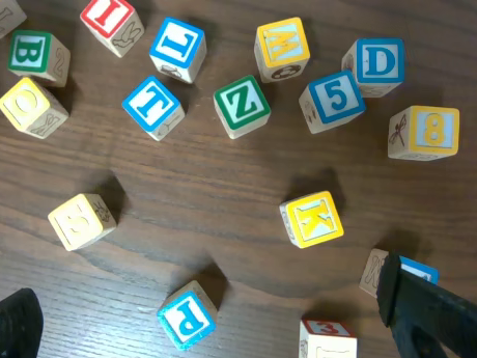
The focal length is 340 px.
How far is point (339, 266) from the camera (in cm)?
24.3
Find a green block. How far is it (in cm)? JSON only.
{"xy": [31, 42], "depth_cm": 23.9}
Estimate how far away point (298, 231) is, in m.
0.216
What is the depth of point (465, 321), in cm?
6.6
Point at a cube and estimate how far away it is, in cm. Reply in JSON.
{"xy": [188, 310], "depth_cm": 21.8}
